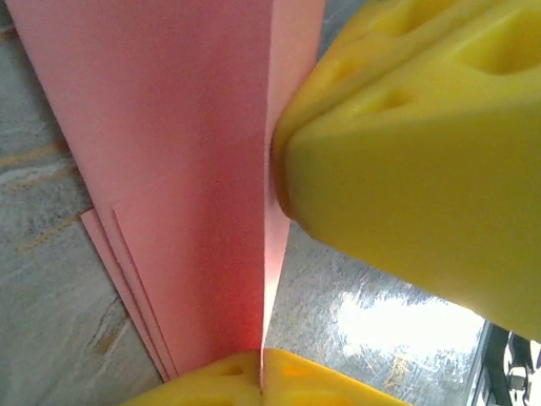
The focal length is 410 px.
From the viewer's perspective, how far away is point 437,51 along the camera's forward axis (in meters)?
0.051

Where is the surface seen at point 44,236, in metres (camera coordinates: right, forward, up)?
(-0.036, 0.063, -0.005)

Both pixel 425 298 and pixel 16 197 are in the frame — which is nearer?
pixel 16 197

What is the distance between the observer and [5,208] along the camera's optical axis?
0.059 m

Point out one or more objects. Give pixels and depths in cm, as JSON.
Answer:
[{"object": "pink paper", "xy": [196, 175], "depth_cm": 8.1}]

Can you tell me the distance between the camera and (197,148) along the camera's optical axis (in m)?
0.081

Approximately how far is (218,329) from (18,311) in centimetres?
3.9

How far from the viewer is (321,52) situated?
0.121 metres

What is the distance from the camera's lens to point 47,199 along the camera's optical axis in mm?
64

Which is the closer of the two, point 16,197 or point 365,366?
point 16,197

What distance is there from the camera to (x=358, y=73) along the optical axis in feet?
0.190

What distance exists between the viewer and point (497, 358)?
265mm

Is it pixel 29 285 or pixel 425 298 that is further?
pixel 425 298

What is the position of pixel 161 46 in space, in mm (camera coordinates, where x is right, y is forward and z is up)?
(-19, 73, 27)

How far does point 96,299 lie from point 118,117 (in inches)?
1.24

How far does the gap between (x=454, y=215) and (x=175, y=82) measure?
0.174 ft

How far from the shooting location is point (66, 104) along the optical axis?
6.5cm
